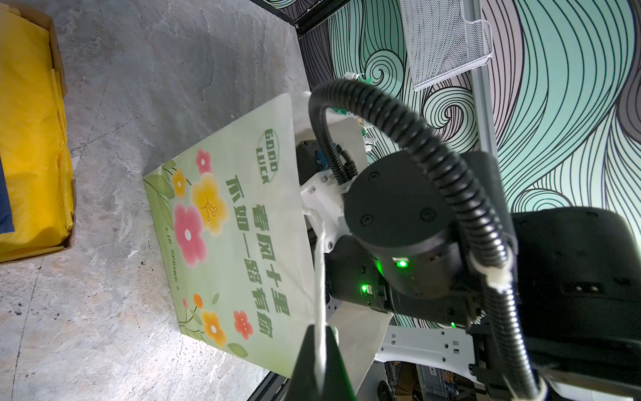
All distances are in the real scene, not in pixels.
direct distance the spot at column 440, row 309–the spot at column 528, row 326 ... 1.6 inches.
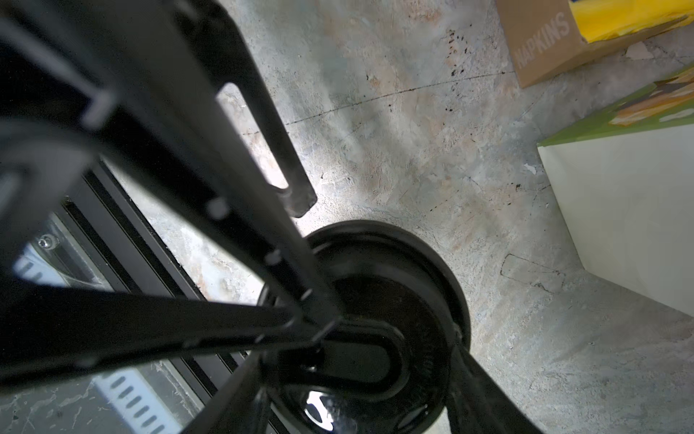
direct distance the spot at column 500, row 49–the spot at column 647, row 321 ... 9.8 inches.
